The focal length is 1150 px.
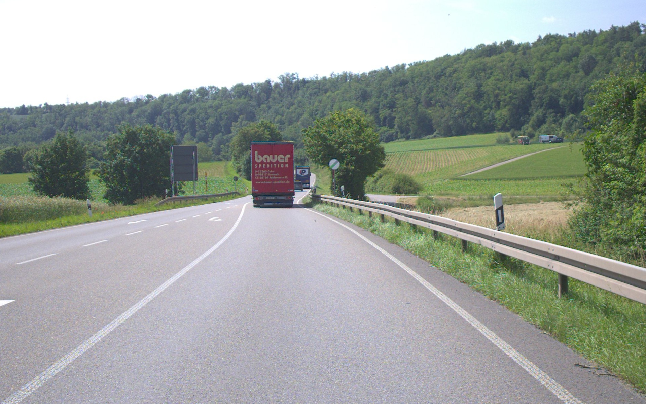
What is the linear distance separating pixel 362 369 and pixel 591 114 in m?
16.6

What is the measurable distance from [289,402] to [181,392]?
3.11ft

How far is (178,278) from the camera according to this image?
1779cm

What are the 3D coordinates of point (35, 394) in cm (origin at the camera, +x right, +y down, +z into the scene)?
(-203, 139, 823)

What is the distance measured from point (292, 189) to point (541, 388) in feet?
196

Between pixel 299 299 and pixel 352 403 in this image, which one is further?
pixel 299 299

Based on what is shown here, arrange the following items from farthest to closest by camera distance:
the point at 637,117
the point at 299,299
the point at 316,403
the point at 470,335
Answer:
1. the point at 637,117
2. the point at 299,299
3. the point at 470,335
4. the point at 316,403

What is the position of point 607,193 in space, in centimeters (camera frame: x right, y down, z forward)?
(628, -11, 2528)

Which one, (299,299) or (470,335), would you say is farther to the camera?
(299,299)

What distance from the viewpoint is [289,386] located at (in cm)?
865

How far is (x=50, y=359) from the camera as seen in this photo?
9913mm

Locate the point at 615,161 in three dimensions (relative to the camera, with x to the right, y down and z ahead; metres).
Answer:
(6.35, -0.77, 24.86)

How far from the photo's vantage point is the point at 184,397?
8155 mm

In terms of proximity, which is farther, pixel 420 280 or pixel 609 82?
pixel 609 82

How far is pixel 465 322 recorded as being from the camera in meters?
12.6

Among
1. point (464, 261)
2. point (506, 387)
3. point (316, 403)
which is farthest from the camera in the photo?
point (464, 261)

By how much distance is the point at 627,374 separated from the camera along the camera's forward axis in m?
9.00

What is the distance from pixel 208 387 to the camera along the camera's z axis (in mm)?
8568

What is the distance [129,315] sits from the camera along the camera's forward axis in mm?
13054

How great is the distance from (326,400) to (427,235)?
1912 cm

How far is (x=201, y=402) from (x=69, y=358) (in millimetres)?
2401

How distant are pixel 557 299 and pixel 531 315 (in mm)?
496

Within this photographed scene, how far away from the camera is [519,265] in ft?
56.4
